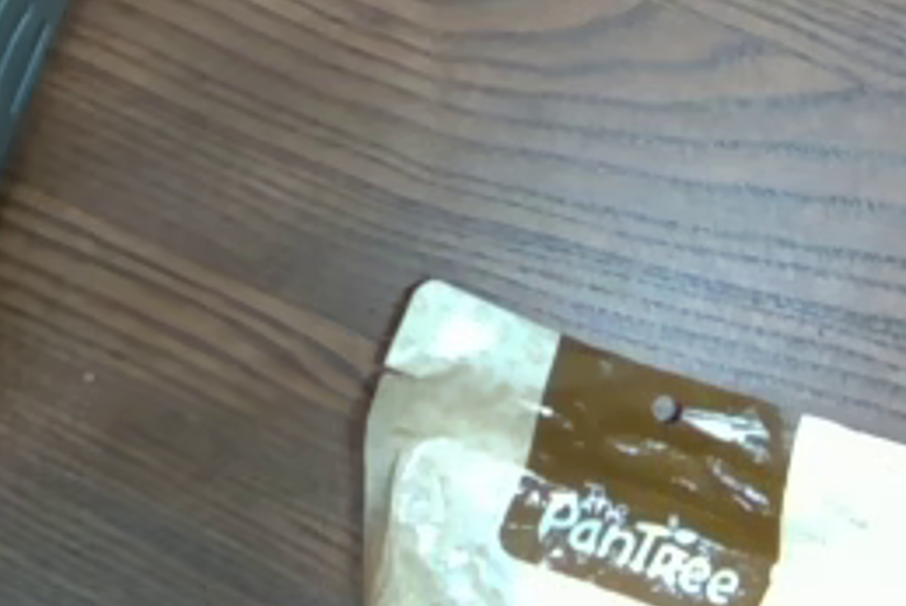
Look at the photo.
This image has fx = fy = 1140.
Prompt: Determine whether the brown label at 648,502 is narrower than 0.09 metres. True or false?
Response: true

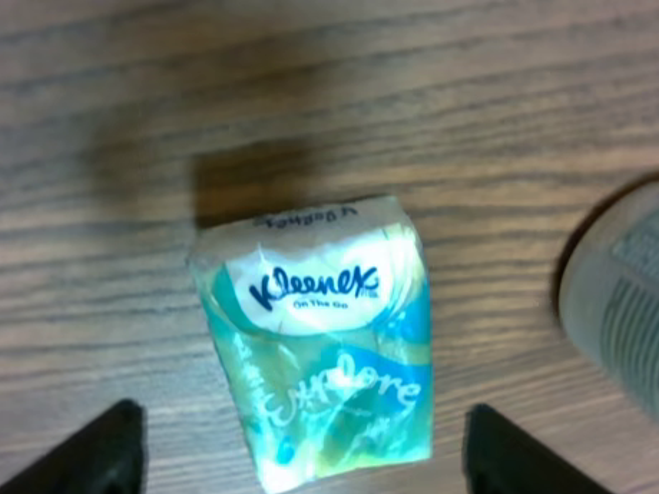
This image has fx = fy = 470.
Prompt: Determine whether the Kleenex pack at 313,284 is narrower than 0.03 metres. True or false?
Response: false

